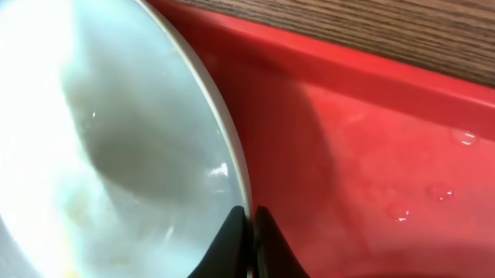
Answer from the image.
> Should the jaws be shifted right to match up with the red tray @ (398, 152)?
Yes.
